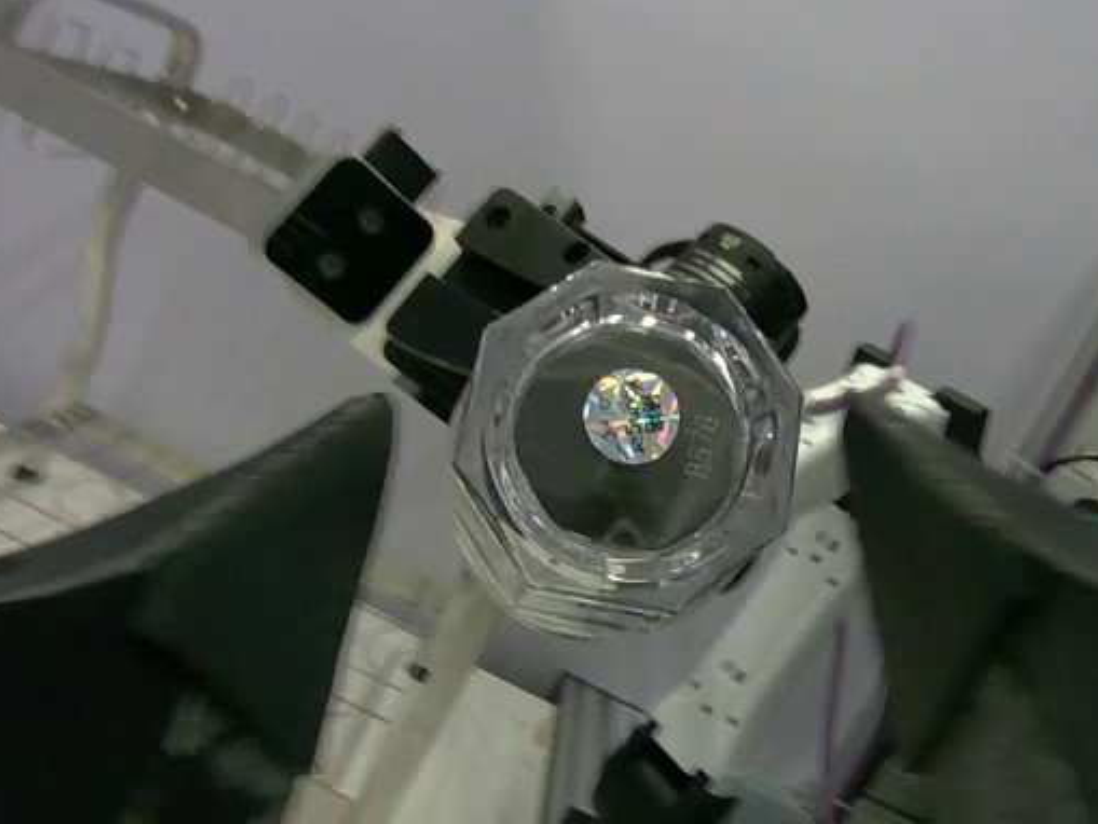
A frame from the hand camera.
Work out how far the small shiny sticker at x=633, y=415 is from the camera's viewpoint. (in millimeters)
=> 134 millimeters.
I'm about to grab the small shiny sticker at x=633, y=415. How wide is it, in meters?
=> 0.015 meters.
